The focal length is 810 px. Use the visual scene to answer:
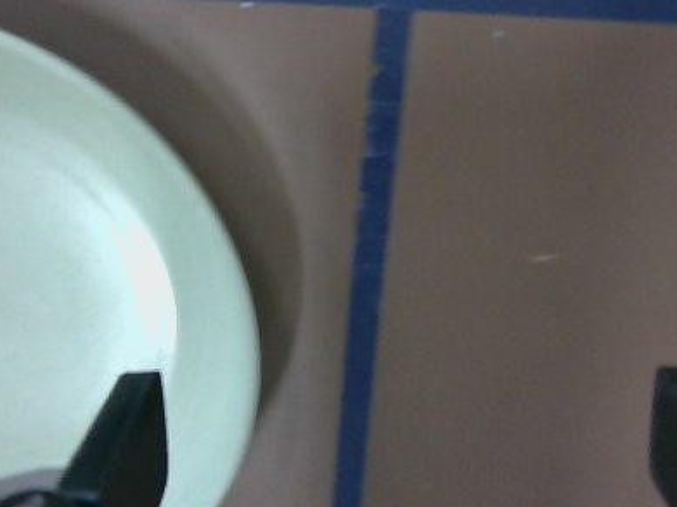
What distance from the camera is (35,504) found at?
0.104 meters

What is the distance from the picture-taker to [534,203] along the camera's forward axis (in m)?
0.224

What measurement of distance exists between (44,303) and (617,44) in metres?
0.183

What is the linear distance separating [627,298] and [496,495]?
8.0cm

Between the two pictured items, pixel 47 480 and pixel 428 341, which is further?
pixel 47 480

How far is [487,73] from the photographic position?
21.1cm

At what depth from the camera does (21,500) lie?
10.4cm

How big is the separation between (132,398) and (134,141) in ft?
0.336

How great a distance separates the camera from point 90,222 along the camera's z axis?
237 millimetres

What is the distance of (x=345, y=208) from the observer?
231mm

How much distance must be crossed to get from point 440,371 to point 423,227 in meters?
0.048

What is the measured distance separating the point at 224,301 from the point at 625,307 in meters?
0.116

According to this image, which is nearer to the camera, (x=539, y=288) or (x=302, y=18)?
(x=302, y=18)

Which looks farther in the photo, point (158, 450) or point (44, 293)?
point (44, 293)

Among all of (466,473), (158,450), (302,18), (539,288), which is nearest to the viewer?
(158,450)

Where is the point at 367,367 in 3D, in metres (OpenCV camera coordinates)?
(0.009, 0.035, 0.252)

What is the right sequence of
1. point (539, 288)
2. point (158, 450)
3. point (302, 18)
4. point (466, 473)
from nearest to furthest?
point (158, 450) < point (302, 18) < point (539, 288) < point (466, 473)

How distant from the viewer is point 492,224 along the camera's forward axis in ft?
0.749

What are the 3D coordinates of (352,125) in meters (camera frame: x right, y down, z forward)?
(0.004, -0.035, 0.221)

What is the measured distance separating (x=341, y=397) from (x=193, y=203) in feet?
0.260

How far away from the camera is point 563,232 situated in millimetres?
227

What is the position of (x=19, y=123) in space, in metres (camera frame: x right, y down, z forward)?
(-0.088, -0.036, 0.224)

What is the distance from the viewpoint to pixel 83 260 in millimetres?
243
